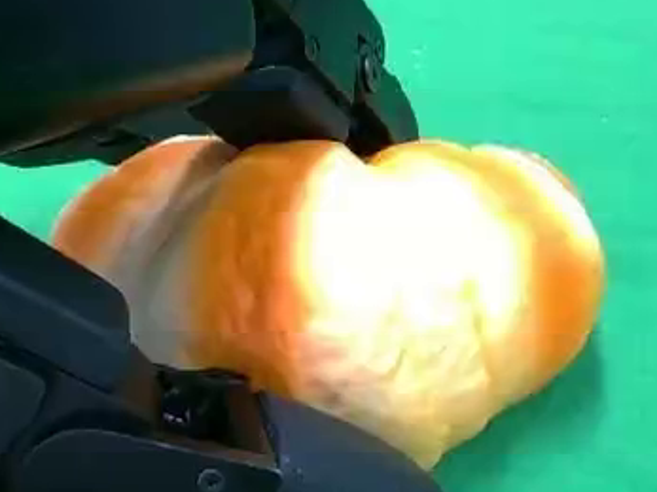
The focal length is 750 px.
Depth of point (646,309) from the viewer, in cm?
16.1cm
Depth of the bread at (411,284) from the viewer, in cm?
11.0cm
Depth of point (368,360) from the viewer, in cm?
10.5cm
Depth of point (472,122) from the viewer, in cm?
24.1cm
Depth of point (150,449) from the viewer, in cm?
7.5cm
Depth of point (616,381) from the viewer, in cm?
14.4cm
